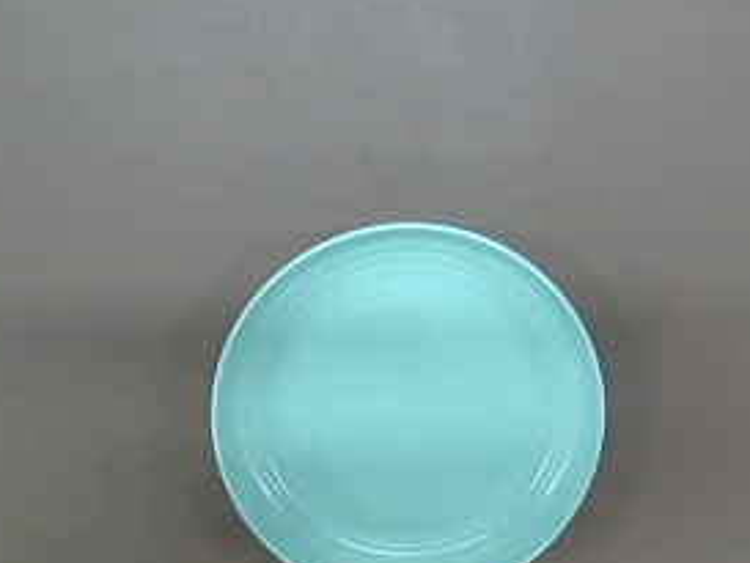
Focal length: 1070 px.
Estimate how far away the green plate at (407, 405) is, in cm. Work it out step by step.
Actual span ≈ 19.7 cm
Edge pixels: (212, 413), (603, 413)
Apparent span = 603 - 212 = 391 px
Depth = focal length * actual span / apparent span = 1070 * 19.7 / 391 = 53.9 cm
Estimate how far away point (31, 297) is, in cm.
54.1
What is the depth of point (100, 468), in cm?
55.7
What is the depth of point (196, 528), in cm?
56.4
